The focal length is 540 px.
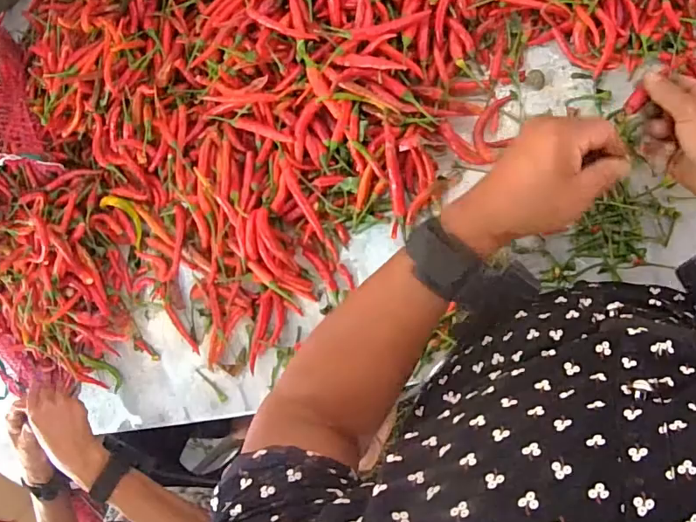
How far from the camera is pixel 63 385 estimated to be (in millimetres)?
614

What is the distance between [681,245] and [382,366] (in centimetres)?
28.3

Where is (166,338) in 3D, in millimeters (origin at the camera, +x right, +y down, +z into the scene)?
(-206, 83, 574)

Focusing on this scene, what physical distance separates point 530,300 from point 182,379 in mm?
387

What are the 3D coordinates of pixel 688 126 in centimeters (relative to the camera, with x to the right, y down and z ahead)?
(23.3, -9.8, 31.3)

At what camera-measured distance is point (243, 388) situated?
0.537 m

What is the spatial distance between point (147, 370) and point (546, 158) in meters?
0.484

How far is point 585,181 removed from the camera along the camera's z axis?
1.064ft

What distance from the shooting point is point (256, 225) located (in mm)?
488

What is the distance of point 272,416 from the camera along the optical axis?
0.338 meters

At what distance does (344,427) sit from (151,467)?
1.257 feet

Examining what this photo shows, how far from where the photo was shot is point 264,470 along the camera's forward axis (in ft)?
0.891

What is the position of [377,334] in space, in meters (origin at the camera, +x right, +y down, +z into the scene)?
(0.018, 0.047, 0.343)

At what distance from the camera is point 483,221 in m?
0.332

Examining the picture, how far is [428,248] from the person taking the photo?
342 mm

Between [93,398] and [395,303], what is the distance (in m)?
0.470

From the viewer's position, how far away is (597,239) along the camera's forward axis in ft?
1.390
